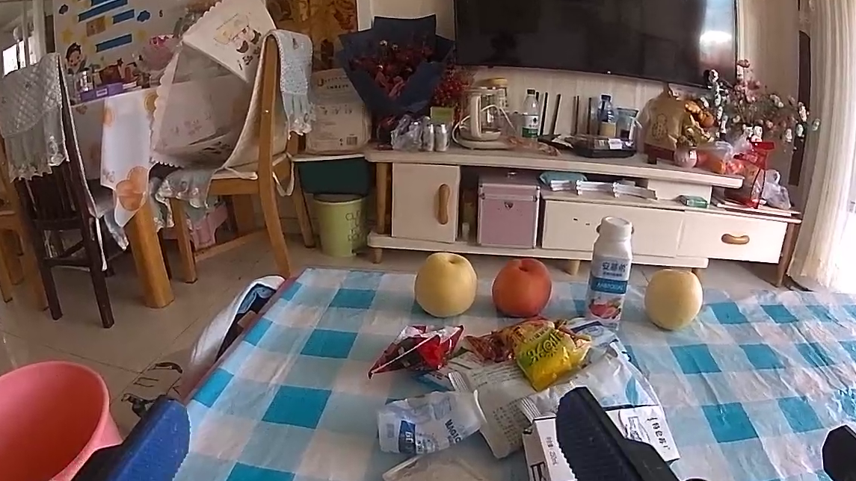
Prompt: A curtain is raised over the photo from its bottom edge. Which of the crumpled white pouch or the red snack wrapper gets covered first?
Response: the crumpled white pouch

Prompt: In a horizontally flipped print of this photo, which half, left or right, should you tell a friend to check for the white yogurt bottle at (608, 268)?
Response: left

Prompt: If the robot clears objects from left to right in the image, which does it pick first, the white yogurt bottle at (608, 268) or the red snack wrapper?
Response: the red snack wrapper

